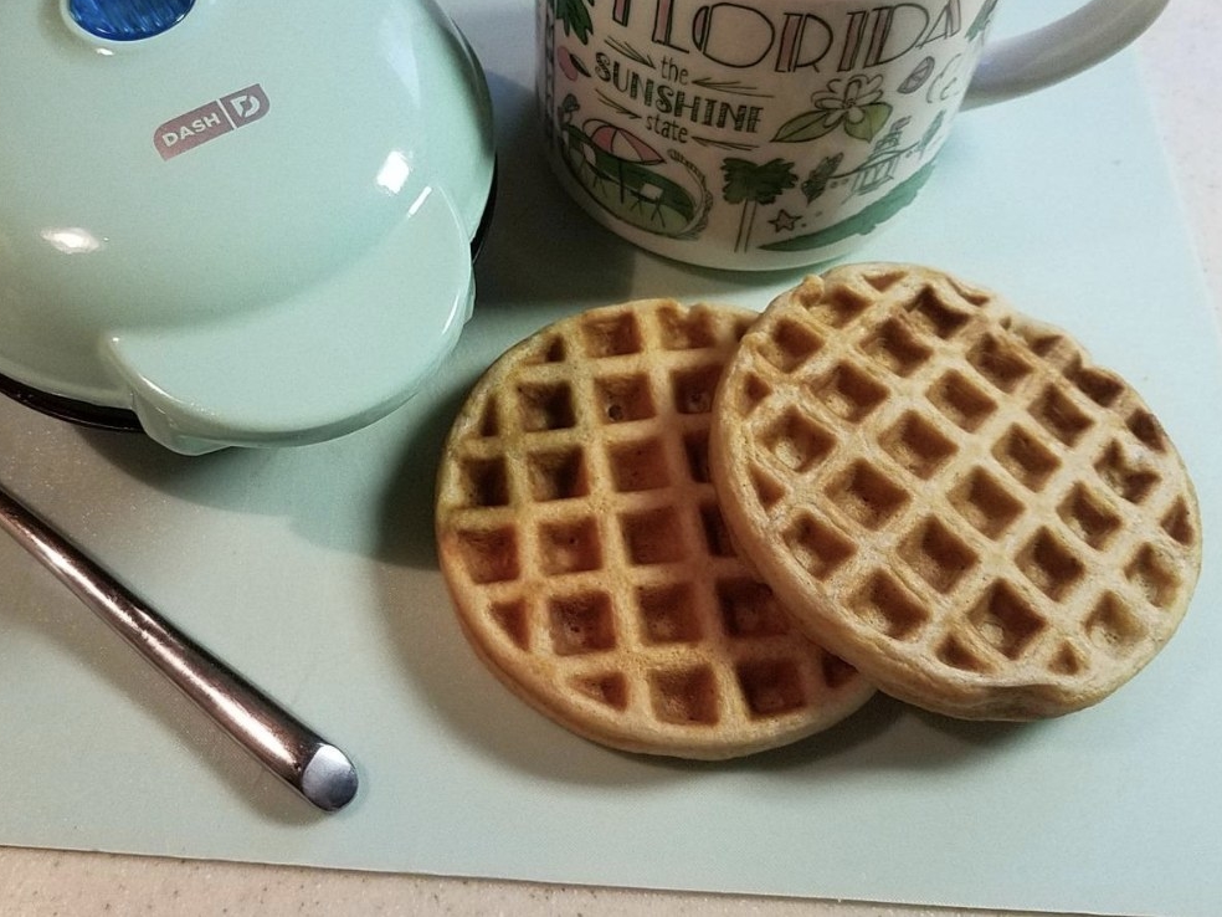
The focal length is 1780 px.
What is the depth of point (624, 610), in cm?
33.2
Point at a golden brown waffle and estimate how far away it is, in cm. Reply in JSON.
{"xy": [955, 495], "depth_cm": 33.8}
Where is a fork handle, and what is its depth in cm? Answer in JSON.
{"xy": [164, 641], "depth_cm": 33.7}
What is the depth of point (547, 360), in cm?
36.4
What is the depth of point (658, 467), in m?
0.35
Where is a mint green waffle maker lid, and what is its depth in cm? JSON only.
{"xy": [190, 162], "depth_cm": 31.8}
